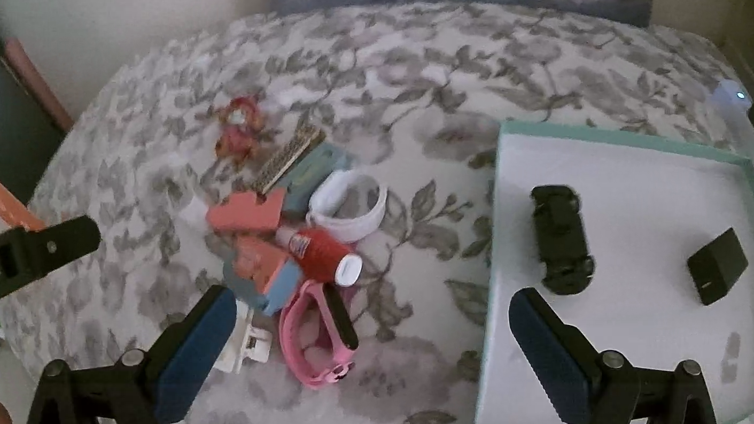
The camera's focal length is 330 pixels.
1. Would you say the red bottle at (324, 259) is wider than 2.6 inches?
no
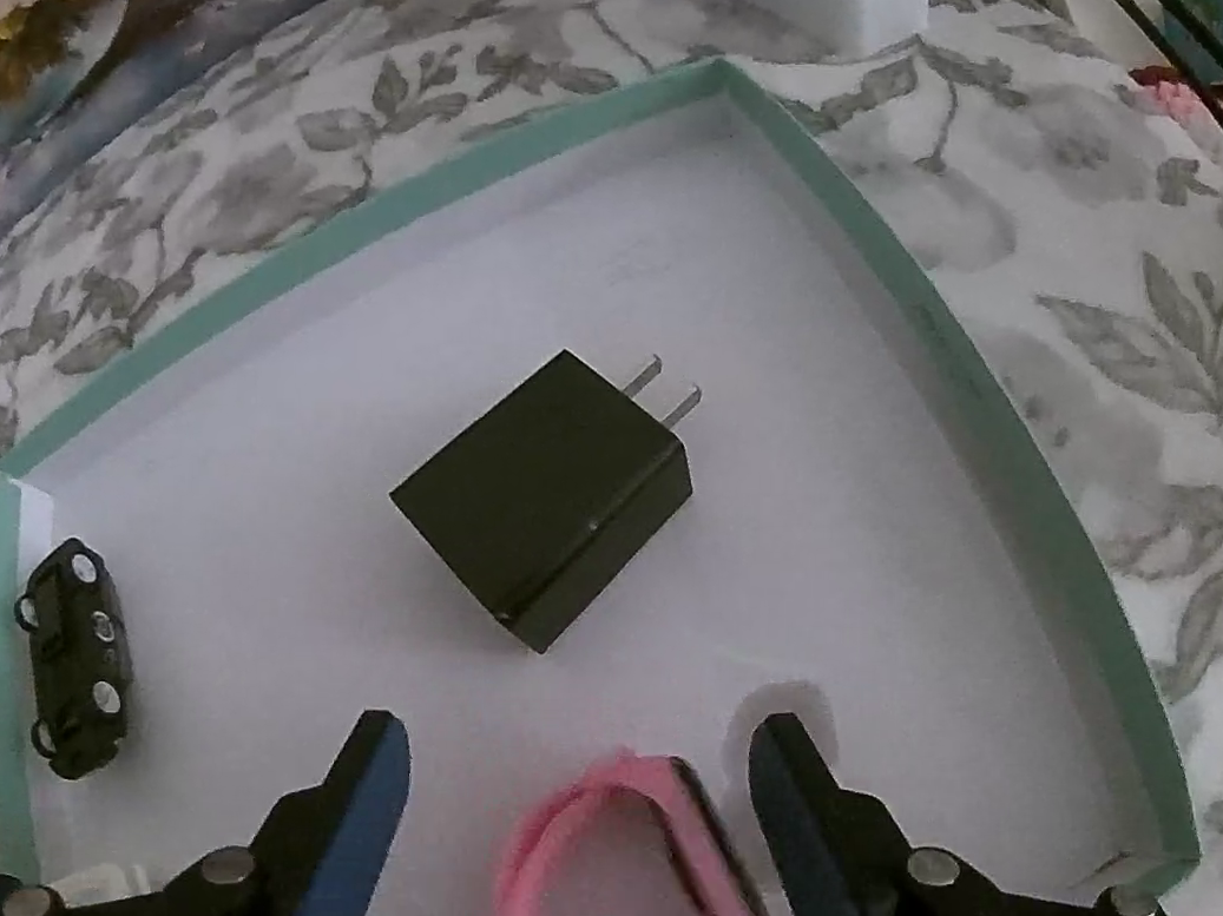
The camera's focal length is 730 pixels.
2. Would you say the black square wall charger at (556, 487) is wider than 1 inch?
yes
